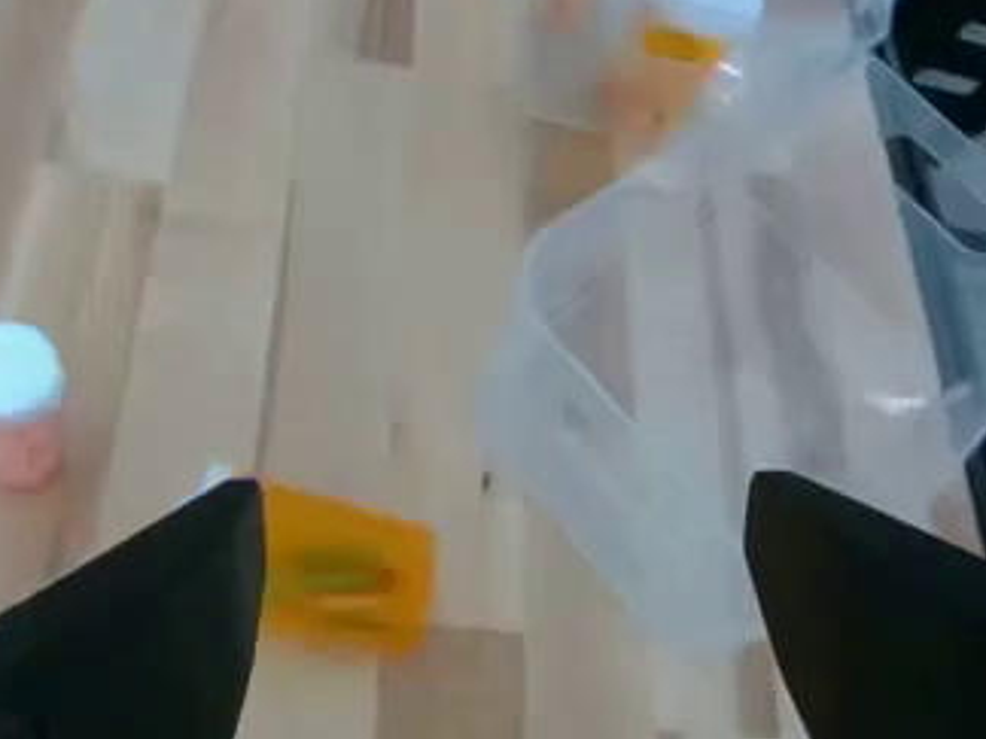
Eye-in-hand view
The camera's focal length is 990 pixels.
How deep is the yellowish bottle near (695, 22) relative to the fingertips, in the gripper's pointing direction?
About 11.5 inches.
The yellowish bottle near (695, 22) is the target. How far do I shift sideways and vertically to align?
3.8 inches right, then 1.7 inches up.
